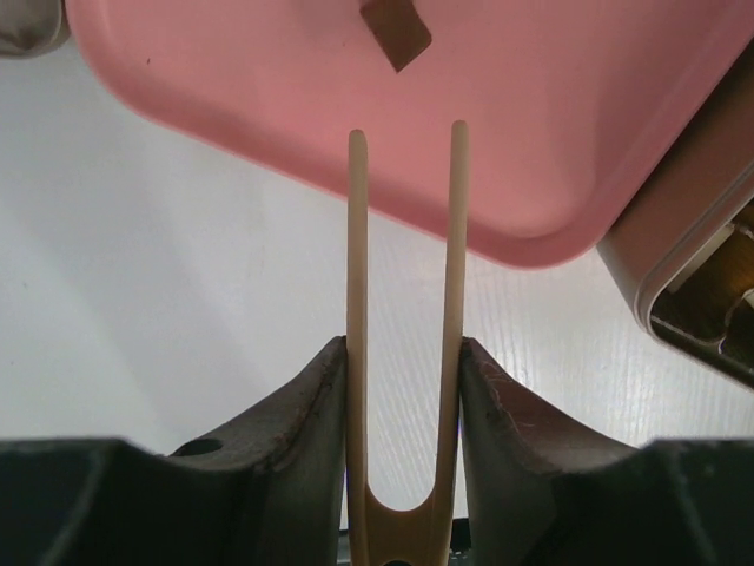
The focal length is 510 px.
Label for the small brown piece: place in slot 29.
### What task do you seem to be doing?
Apparently picking up a small brown piece

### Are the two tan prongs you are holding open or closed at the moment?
They are open, with a clear gap between the tips.

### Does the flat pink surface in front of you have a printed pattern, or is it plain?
It looks plain, with no printed pattern.

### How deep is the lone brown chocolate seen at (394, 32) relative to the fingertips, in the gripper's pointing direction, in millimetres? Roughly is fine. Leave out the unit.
94

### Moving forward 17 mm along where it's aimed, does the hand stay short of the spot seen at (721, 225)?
Yes.

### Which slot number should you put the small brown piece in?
It should go in slot 29.

